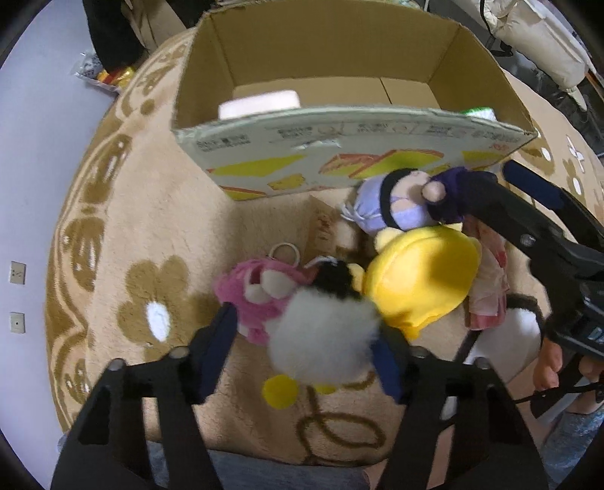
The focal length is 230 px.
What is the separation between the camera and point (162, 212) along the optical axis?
0.196 meters

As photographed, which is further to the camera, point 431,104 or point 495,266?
point 431,104

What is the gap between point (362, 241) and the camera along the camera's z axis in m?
0.186

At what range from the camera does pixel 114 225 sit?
197mm

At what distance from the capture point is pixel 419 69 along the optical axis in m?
0.186

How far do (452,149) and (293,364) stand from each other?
0.165m

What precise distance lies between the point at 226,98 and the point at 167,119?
0.315 feet

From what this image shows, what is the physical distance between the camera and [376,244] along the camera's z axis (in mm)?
136

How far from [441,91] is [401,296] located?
0.245 metres

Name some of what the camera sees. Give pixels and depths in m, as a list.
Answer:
- open cardboard box (339, 127): 0.103 m
- white fluffy plush (324, 335): 0.094 m
- pink plush (261, 297): 0.135 m

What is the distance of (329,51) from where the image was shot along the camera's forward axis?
17.0 cm

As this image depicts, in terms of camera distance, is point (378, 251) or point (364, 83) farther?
point (364, 83)

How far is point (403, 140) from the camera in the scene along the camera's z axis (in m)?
0.116

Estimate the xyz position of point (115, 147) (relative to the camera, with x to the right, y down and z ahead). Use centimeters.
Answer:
(-24.6, -13.3, 21.8)

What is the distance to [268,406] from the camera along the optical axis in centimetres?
15.9

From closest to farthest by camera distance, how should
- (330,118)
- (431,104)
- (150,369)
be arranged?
(150,369) → (330,118) → (431,104)

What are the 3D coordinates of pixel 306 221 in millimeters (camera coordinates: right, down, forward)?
(6, -20, 191)

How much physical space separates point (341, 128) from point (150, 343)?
224 millimetres
